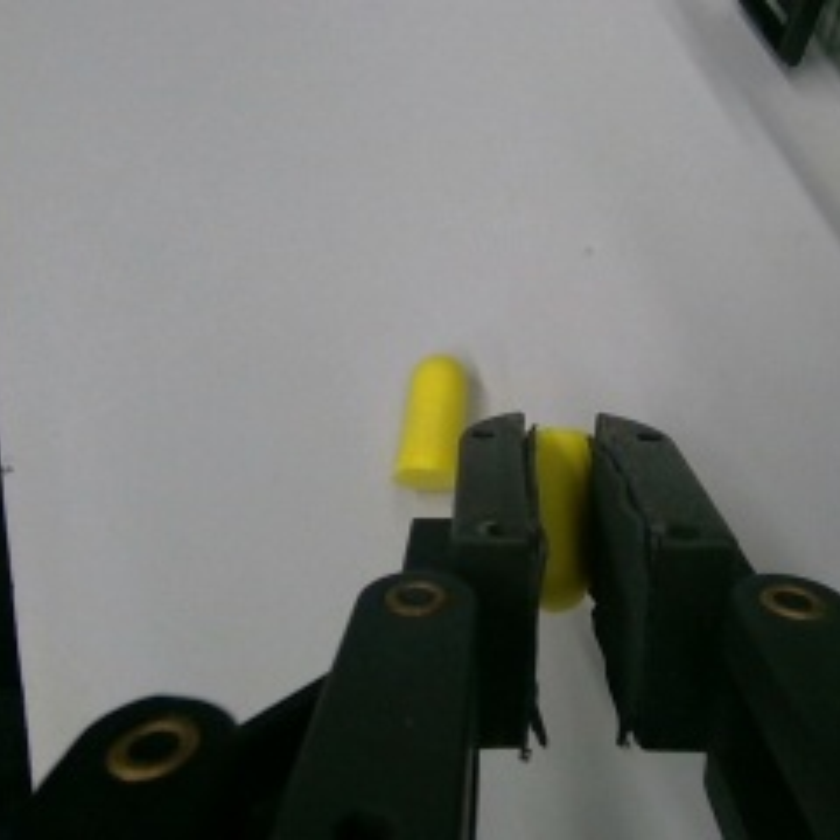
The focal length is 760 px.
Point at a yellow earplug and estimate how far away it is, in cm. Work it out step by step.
Pixel: (435, 425)
Edges: (422, 486), (446, 359)
Size in pixels = sqrt((446 - 422)^2 + (486 - 359)^2) = 129 px
Physical size: about 2.4 cm
Depth = focal length * physical size / size in pixels = 760 * 2.4 / 129 = 14.1 cm
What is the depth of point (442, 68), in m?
0.18
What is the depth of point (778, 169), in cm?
15.1
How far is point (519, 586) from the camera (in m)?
0.07
